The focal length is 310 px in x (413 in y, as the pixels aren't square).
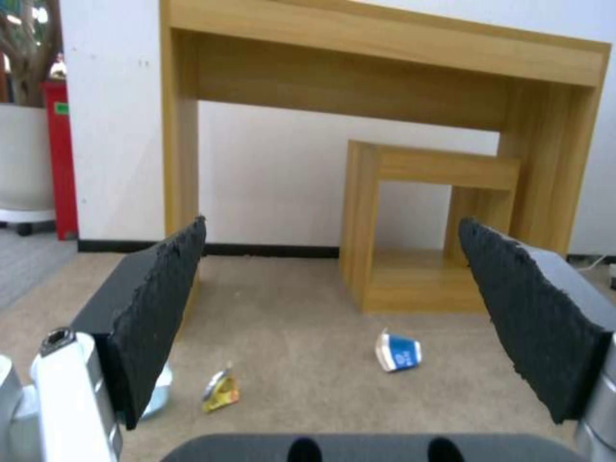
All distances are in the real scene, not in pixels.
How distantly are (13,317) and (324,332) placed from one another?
97.8cm

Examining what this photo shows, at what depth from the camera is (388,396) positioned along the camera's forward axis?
80.8 cm

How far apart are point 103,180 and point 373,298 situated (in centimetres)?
124.4

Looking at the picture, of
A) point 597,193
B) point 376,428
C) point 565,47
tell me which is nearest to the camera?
point 376,428

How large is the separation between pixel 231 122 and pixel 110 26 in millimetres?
568

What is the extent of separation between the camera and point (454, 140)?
162.9 centimetres

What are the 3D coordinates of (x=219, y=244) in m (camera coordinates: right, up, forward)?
(-0.432, -0.050, 1.507)

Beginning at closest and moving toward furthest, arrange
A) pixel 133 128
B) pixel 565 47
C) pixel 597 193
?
pixel 565 47
pixel 133 128
pixel 597 193

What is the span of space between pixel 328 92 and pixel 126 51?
88.8cm

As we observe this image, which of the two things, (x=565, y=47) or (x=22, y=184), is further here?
(x=22, y=184)

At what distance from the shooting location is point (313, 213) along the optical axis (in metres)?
1.567

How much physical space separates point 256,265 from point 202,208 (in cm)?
33.4

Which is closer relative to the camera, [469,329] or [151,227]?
[469,329]

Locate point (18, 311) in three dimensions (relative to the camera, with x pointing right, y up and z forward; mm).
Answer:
(-934, -196, 988)

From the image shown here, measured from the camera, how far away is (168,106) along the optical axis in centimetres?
79.9

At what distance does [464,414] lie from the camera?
77.1 cm

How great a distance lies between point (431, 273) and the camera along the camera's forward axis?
4.305ft

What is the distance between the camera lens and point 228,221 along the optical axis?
1.509m

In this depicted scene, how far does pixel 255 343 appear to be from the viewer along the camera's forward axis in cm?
95.0

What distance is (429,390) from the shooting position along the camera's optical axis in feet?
2.754

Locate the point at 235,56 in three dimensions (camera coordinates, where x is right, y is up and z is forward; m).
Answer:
(-0.257, 0.465, 1.094)

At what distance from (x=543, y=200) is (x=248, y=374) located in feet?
3.753

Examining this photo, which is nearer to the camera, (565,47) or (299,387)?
(299,387)
